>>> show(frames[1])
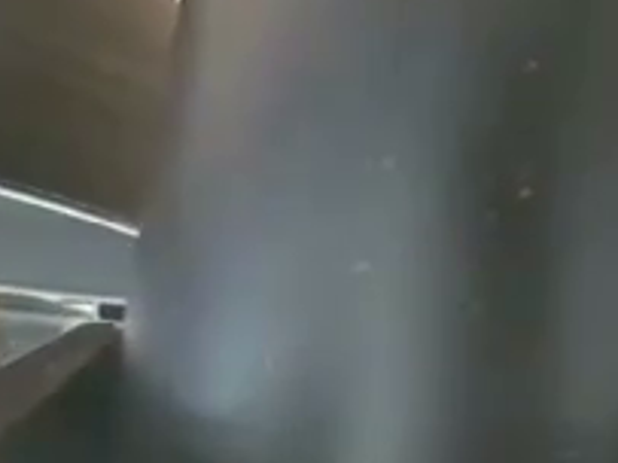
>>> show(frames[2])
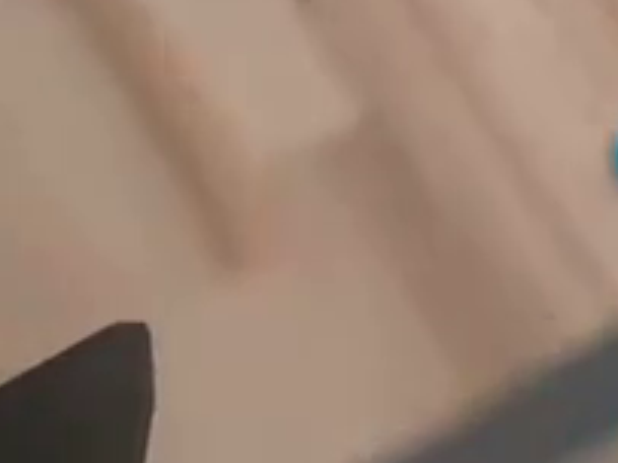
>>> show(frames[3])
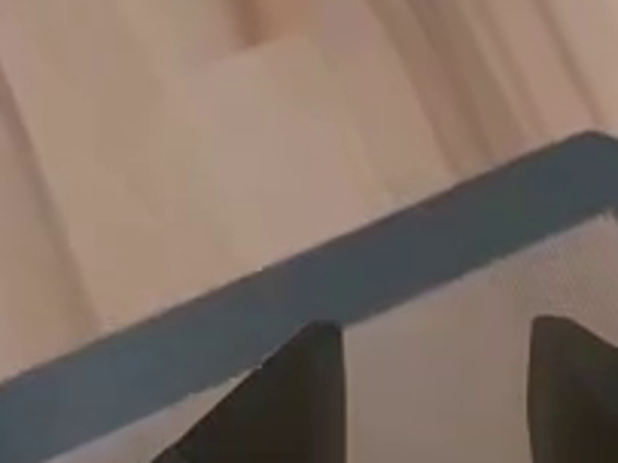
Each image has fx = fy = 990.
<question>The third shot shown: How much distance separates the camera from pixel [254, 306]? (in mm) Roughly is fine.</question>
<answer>290 millimeters.</answer>
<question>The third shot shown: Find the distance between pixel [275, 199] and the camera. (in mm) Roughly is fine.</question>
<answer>297 millimeters.</answer>
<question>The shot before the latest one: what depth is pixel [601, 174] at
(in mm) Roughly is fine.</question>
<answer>295 millimeters.</answer>
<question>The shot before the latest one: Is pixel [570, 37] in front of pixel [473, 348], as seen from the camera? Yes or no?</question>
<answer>No.</answer>
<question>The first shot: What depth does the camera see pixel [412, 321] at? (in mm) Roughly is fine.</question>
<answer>77 millimeters.</answer>
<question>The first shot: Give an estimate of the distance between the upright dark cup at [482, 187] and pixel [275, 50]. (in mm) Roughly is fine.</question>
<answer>21 millimeters.</answer>
